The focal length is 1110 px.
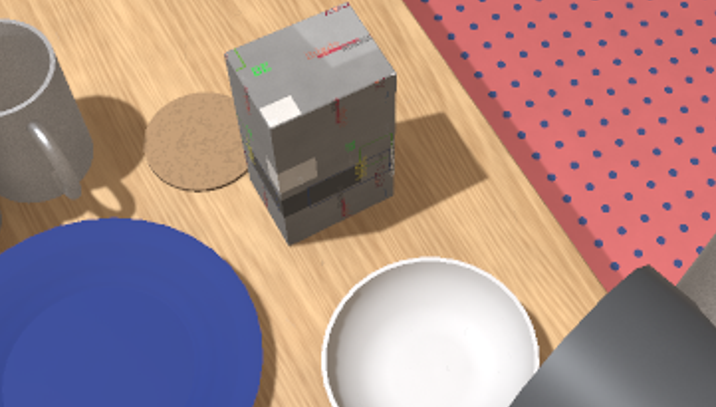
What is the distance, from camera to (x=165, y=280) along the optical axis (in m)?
0.801

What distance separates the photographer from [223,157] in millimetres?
852

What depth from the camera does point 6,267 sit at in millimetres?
798

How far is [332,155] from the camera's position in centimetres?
74.1

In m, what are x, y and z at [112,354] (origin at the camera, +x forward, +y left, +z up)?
(0.781, 0.164, -0.101)

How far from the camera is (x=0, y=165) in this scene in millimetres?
794

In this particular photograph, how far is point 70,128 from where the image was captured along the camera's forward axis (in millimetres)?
803

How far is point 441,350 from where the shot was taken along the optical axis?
77.6 centimetres

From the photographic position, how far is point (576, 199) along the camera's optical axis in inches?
63.47

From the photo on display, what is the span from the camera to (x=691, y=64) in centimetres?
172.3

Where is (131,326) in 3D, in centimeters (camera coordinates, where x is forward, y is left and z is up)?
(79.0, 15.3, -8.4)

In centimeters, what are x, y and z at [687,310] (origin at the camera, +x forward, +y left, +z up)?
(29.7, -9.0, -3.0)
